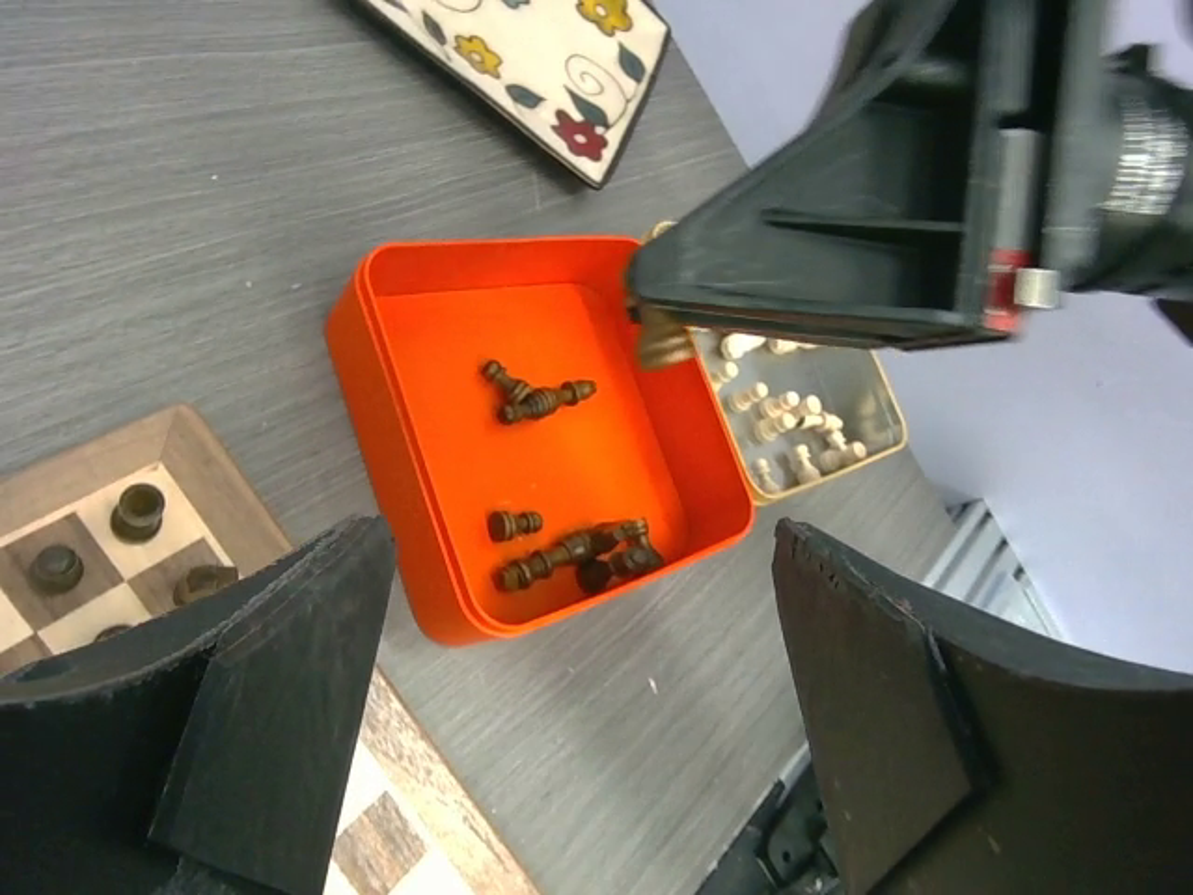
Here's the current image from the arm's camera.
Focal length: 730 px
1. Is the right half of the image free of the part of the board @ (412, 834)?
Yes
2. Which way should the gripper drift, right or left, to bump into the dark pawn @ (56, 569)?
Left
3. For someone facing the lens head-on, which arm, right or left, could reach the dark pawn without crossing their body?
Right
